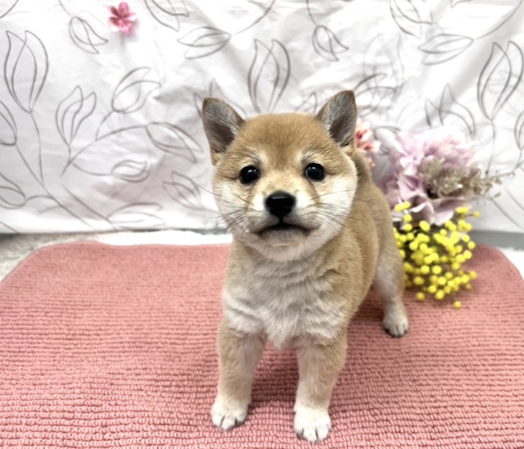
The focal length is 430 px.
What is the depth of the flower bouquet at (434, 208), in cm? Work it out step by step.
Edge pixels: (453, 136), (418, 299)
Real size: about 21.9 cm
Size in the image = sqrt((453 - 418)^2 + (299 - 136)^2) = 167 px
Distance = focal length * real size / size in the image = 430 * 21.9 / 167 = 56.4 cm
